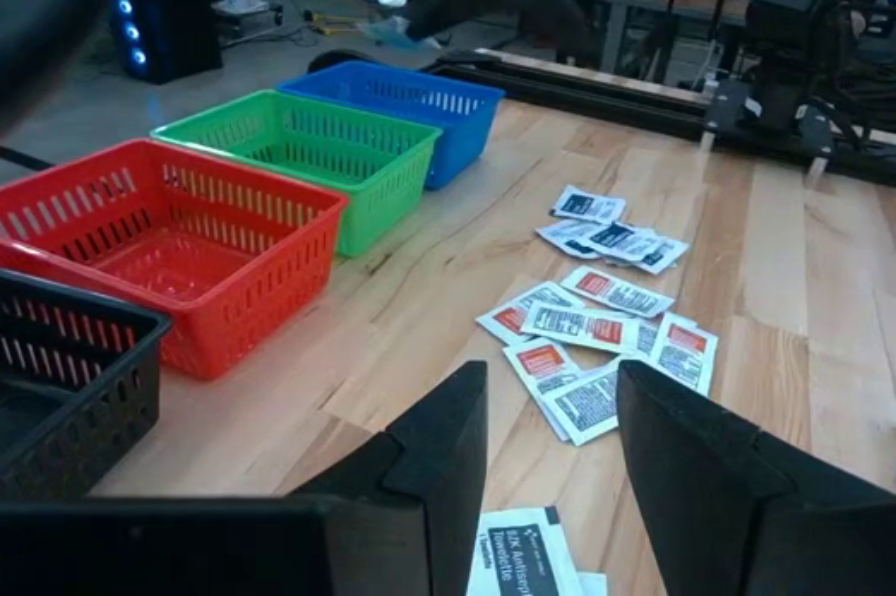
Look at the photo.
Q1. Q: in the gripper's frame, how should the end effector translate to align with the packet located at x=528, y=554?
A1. Left by 0.002 m, then down by 0.104 m

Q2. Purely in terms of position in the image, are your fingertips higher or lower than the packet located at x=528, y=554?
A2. Higher

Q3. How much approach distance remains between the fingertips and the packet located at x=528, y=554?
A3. 0.062 m

